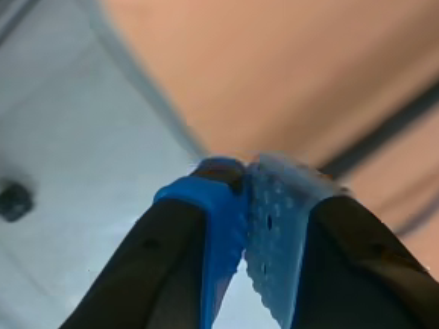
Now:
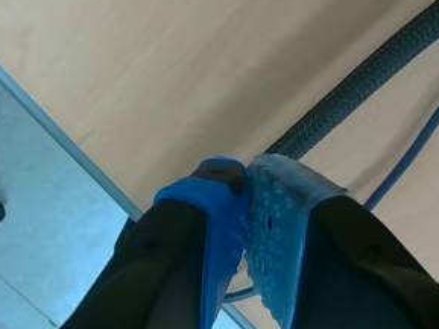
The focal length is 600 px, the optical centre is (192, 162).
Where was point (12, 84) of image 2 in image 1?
[123, 57]
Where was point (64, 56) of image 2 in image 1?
[174, 35]
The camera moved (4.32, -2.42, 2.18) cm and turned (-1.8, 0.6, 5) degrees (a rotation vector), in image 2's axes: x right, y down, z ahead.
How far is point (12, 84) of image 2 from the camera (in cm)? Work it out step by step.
In image 1: (123, 57)
Lens distortion: small
Without the rotation = (123, 57) rotated by (1.8, -0.6, -5) degrees = (106, 44)
Parallax in x = 106 − 12 = 94 px
Pixels from centre = 106 − 192 = -86 px
Depth = (focal length × move right − pixels from centre × move ahead) / parallax = (600 × 4.32 − (-86) × 2.18) / 94 = (2592 − (-187.48)) / 94 = 2779.48 / 94 = 29.6 cm
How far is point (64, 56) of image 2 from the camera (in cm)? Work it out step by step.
In image 1: (174, 35)
Lens distortion: small
Without the rotation = (174, 35) rotated by (1.8, -0.6, -5) degrees = (156, 17)
Parallax in x = 156 − 64 = 92 px
Pixels from centre = 156 − 192 = -36 px
Depth = (focal length × move right − pixels from centre × move ahead) / parallax = (600 × 4.32 − (-36) × 2.18) / 92 = (2592 − (-78.48)) / 92 = 2670.48 / 92 = 29.0 cm
